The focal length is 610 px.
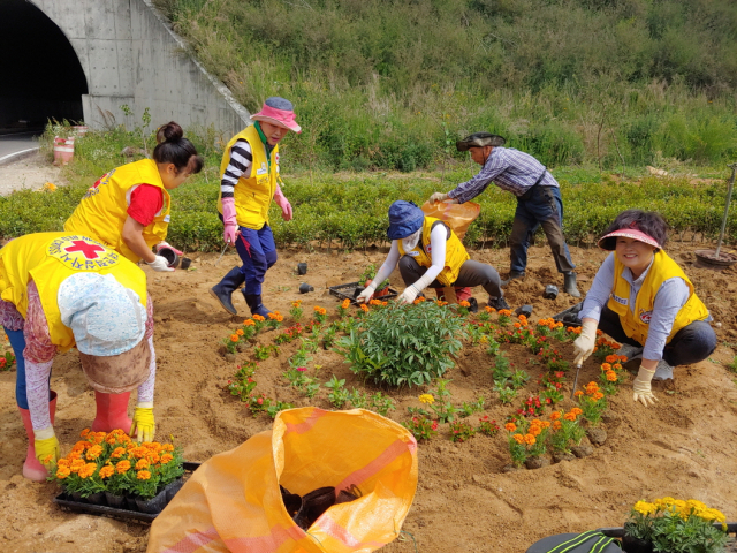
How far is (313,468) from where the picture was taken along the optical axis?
2.39 m

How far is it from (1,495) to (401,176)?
30.6 ft

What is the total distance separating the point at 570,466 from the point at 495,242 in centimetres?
427

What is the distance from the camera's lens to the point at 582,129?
549 inches

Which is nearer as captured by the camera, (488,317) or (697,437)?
(697,437)

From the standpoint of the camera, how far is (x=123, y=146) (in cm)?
1409

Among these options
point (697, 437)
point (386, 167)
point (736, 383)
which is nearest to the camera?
point (697, 437)

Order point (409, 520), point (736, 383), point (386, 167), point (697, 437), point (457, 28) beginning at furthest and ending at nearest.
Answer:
1. point (457, 28)
2. point (386, 167)
3. point (736, 383)
4. point (697, 437)
5. point (409, 520)

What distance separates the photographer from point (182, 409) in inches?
150

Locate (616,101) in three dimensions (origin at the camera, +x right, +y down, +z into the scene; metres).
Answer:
(6.52, -4.59, 16.00)

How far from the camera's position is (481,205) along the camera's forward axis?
7.54 meters

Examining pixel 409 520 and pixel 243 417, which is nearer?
pixel 409 520

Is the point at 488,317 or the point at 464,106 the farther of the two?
the point at 464,106

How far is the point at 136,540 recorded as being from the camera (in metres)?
2.74

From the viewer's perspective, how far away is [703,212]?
7.33m

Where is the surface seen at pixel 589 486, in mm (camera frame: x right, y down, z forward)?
(1106, 1054, 3053)

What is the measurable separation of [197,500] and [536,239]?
19.3ft

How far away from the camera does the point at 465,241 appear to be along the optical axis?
280 inches

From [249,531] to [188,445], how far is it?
1.57 meters

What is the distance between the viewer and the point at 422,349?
12.9ft

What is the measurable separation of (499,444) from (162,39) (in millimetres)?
13878

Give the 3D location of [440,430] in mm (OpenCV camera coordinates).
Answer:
(424, 905, 3584)

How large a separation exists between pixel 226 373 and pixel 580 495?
2.43 metres
